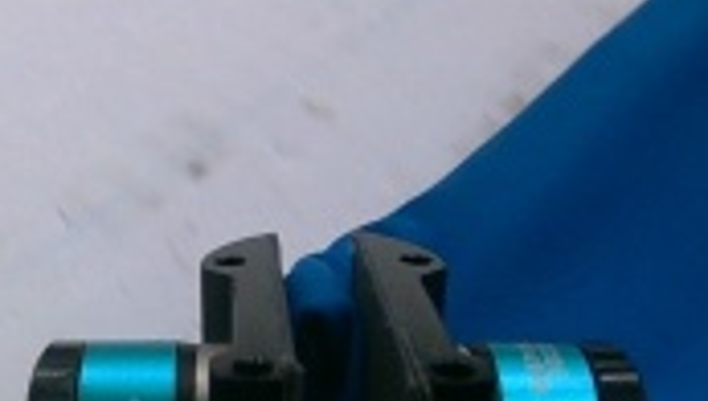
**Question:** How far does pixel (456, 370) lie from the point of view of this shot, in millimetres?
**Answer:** It's 85 mm away.

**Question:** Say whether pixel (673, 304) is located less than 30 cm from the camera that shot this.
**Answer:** yes

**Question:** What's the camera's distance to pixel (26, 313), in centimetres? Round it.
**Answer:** That's 16 cm.

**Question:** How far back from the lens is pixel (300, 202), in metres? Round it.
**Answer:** That's 0.19 m.

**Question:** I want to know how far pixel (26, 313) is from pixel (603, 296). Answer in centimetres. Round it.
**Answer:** It comes to 11 cm.

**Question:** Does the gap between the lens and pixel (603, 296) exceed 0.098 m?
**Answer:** yes

